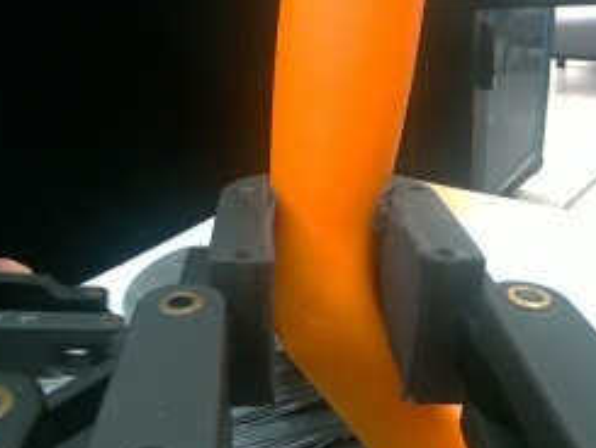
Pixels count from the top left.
> Estimate the distance from the camera to the handle at (x=341, y=154). Use cm. Answer in JSON.
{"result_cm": 9.4}
> How far is the point at (x=27, y=364) from where the picture was taken, in cm? Answer in JSON.
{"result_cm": 15.0}
> Which of the point at (x=215, y=295) and the point at (x=351, y=364) is at the front, depth-wise? Answer in JSON.
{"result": "point at (x=215, y=295)"}
> Order the point at (x=71, y=57) and the point at (x=225, y=130) by distance to the camera: which is closest? Answer in JSON.
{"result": "point at (x=71, y=57)"}
